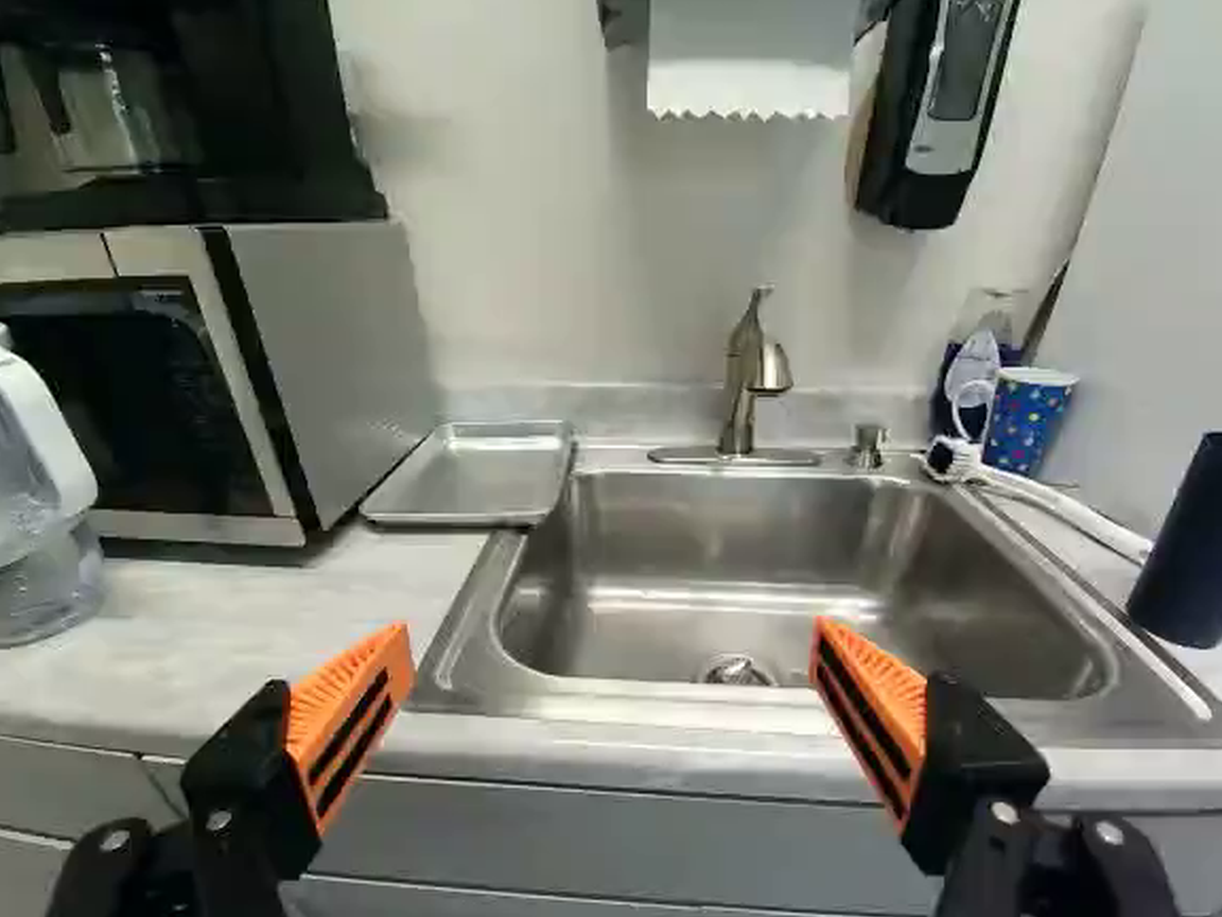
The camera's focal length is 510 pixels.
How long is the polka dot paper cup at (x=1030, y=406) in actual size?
Approx. 5.3 in.
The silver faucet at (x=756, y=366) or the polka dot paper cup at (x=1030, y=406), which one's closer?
The silver faucet.
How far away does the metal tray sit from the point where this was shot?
Approx. 29.8 in.
